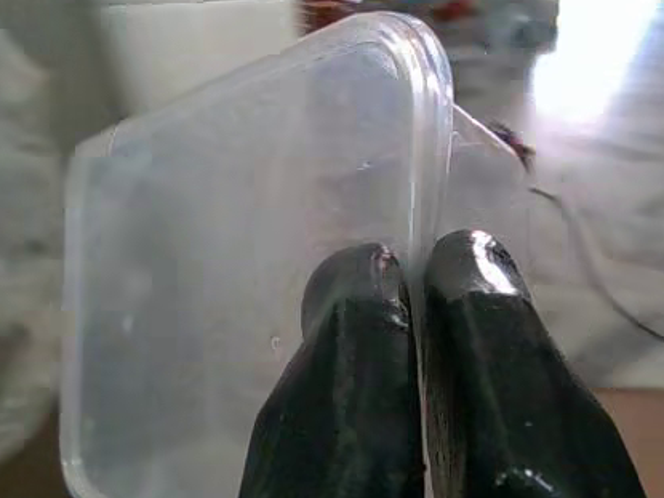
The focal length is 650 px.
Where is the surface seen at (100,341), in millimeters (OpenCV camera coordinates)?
(-61, 24, 176)

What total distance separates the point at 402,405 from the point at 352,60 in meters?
0.071

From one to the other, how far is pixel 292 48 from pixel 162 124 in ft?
0.151

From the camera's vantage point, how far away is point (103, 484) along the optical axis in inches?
6.69

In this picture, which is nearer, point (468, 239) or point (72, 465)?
point (468, 239)

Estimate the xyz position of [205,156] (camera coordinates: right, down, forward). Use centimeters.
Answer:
(-2.9, -2.1, 15.1)

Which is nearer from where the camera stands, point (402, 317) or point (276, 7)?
point (402, 317)

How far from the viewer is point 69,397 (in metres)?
0.174

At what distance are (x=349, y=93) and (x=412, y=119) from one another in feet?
0.071

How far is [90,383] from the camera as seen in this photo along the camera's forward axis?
0.575 ft

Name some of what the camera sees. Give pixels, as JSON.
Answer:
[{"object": "clear plastic container", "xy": [247, 316]}]

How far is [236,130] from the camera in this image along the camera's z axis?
141 mm

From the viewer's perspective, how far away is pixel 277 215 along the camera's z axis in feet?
0.466

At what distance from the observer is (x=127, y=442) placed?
17.3cm

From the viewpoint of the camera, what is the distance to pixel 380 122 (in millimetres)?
116

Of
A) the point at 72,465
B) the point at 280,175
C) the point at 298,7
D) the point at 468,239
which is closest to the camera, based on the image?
the point at 468,239

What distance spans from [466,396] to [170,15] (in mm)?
917

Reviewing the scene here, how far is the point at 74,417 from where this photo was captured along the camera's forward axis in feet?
0.568
